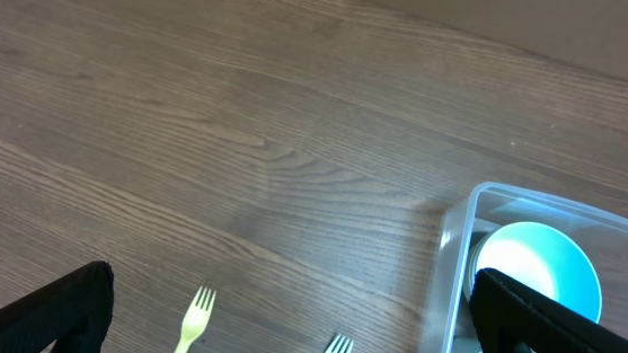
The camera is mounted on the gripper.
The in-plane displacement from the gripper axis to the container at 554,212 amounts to 25.8 centimetres right and 14.3 centimetres down.
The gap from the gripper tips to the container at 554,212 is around 37.4 centimetres.
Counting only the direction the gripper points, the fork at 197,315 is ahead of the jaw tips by 20.7 centimetres.
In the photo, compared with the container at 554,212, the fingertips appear lower.
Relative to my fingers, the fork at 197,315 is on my left.
